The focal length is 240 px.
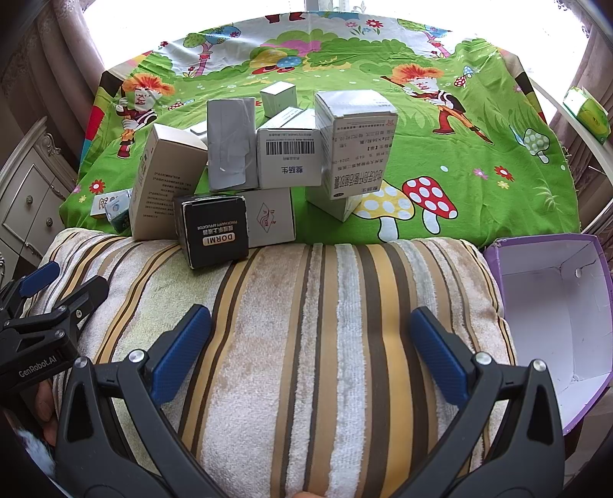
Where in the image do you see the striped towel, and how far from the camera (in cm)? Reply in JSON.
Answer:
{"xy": [307, 326], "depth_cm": 9.4}

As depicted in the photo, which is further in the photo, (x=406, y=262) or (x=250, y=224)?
(x=250, y=224)

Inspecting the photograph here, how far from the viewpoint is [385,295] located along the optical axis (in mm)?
107

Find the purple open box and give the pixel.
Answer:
[556,307]

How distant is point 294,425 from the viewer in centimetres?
6.2

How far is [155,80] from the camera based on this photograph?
36.1cm

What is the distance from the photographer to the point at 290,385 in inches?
2.90

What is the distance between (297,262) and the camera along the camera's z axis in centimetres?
13.1

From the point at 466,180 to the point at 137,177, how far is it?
1.132 feet

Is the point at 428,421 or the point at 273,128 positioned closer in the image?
the point at 428,421

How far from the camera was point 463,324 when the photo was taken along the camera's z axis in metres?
0.09

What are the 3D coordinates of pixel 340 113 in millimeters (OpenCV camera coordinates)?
(17, -68, 115)

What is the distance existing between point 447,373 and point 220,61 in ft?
2.18

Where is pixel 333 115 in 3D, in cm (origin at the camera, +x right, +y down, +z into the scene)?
(1.2, -6.6, 11.5)

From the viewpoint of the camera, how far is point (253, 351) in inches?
3.32

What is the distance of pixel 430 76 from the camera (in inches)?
14.26

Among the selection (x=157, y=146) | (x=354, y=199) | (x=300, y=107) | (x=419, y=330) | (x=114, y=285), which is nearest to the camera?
(x=419, y=330)

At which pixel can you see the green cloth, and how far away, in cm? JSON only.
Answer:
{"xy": [479, 161], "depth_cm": 24.3}

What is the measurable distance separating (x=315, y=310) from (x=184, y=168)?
0.15 metres

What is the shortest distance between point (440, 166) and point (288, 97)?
0.710ft
